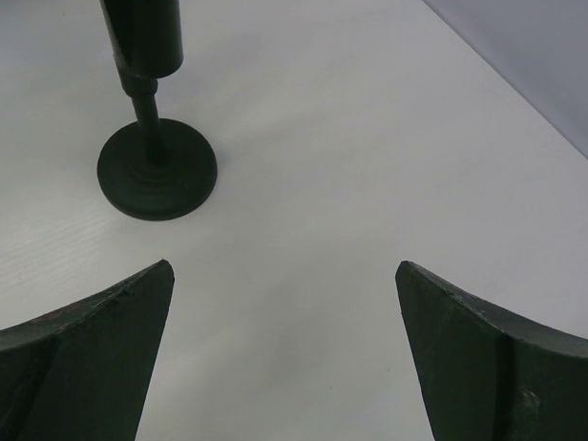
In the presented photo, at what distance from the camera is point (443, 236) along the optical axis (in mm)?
390

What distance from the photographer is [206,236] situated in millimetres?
343

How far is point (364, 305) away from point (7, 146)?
0.363m

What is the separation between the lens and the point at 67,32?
419 mm

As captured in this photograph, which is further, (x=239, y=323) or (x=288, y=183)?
(x=288, y=183)

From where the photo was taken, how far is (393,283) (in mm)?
355

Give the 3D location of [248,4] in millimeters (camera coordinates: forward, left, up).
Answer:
(497, 61, 289)

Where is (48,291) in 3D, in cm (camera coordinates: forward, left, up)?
(29.7, 19.7, -5.7)

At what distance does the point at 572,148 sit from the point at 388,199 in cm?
29.3

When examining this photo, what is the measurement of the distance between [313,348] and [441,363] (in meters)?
0.220

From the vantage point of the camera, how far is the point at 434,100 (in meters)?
0.480

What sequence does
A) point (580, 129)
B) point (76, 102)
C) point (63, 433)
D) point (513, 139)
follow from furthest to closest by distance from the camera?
point (580, 129) → point (513, 139) → point (76, 102) → point (63, 433)

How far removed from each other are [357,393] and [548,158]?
15.26 inches

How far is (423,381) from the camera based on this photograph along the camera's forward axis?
0.399 ft

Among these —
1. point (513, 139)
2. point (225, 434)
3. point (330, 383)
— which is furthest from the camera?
point (513, 139)

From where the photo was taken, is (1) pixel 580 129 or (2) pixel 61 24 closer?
(2) pixel 61 24

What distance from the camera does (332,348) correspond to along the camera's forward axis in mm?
318

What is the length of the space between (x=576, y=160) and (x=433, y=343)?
50.2 centimetres

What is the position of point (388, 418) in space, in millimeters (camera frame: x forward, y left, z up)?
(302, -77, -162)

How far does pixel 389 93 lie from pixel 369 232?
203 millimetres

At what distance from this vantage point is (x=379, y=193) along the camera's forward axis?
0.399m

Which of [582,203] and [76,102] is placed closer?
[76,102]

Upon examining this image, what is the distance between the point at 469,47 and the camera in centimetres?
54.4
